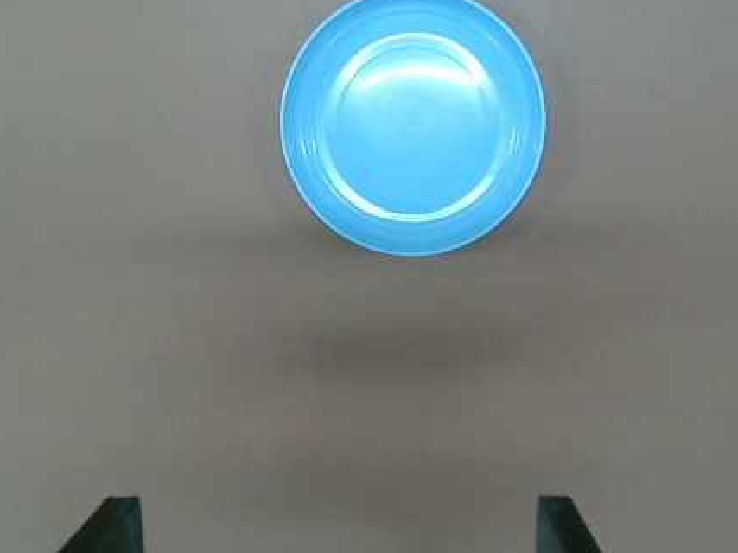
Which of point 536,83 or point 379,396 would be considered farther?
point 379,396

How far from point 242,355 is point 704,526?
1.408 feet

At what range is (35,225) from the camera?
0.557m

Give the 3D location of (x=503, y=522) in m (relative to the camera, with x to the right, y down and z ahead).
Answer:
(0.119, 0.217, 0.592)

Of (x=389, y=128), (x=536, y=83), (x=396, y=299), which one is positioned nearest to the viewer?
(x=536, y=83)

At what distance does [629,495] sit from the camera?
0.580 metres

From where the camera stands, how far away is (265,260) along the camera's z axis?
551 mm

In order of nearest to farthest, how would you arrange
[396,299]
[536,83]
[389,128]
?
[536,83]
[389,128]
[396,299]

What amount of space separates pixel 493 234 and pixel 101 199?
31.9 centimetres

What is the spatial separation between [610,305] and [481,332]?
10.7 cm

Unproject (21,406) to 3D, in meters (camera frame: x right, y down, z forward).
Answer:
(-0.307, 0.115, 0.598)

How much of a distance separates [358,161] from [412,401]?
20.7 centimetres

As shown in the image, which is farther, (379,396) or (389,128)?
(379,396)

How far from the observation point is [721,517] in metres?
0.580

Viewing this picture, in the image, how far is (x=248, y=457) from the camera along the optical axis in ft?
1.949

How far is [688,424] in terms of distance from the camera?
561 mm

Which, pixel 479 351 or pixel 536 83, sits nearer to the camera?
pixel 536 83

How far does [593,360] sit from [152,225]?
37.9 cm

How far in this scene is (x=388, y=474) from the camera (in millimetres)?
588

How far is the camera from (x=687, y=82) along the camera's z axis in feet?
1.626

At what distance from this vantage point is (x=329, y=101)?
50.8 cm

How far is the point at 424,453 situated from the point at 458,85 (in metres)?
0.308

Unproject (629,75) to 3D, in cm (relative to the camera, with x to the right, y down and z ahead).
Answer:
(19.8, -15.3, 49.7)
